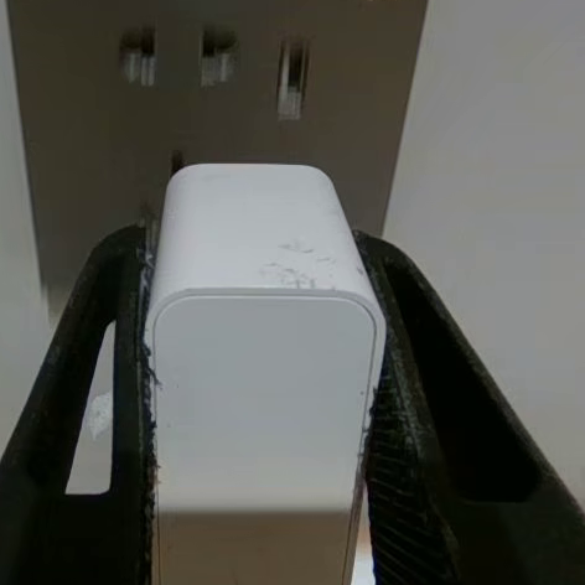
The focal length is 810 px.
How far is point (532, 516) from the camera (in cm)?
7.3
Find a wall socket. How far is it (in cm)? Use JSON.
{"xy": [213, 47], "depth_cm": 15.4}
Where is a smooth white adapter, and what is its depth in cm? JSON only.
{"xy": [263, 320], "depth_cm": 8.4}
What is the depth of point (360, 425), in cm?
9.2
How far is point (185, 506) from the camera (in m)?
0.098
